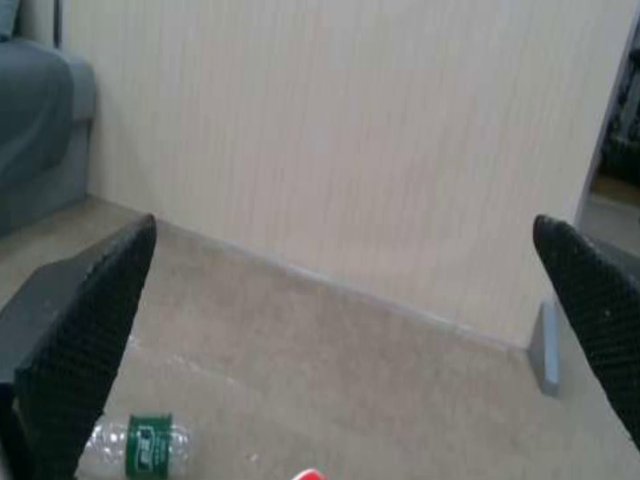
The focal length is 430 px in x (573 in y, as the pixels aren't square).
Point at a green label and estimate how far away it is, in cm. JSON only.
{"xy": [147, 450], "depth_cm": 54.8}
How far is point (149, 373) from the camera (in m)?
0.730
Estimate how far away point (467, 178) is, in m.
1.033
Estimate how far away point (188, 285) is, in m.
0.989
